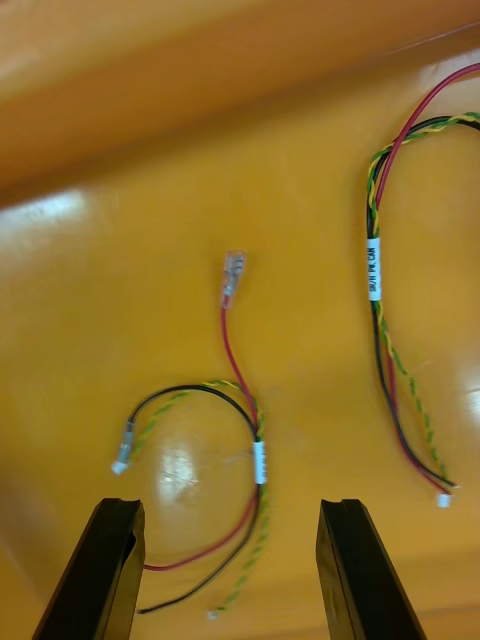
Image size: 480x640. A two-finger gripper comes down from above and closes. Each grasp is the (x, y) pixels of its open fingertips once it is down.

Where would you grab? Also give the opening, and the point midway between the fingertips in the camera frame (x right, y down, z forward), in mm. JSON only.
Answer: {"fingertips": [[332, 246], [409, 244]], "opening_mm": 28, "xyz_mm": [52, -28, 146]}

